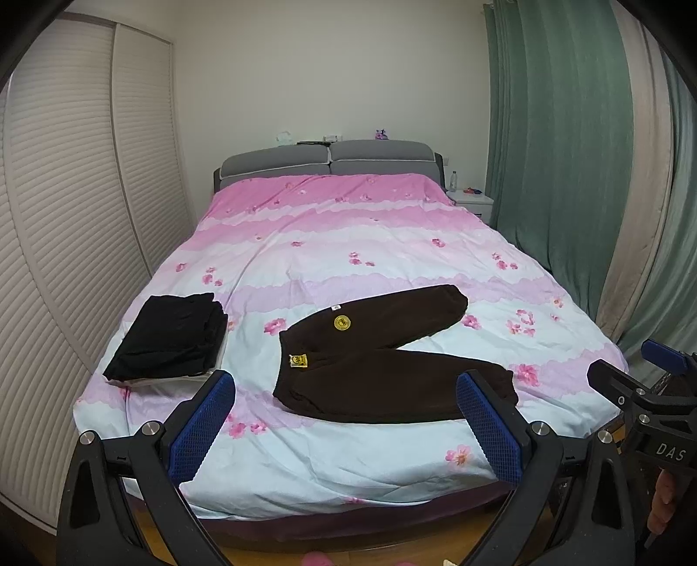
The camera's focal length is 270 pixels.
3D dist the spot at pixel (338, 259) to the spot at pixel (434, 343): 462 millimetres.
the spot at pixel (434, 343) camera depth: 668 millimetres.
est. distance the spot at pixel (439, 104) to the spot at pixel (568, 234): 1591 millimetres.
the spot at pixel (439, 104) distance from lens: 1887 millimetres.
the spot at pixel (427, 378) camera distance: 557 millimetres.
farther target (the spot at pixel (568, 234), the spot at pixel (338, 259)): The spot at pixel (568, 234).
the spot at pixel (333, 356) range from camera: 623 millimetres.
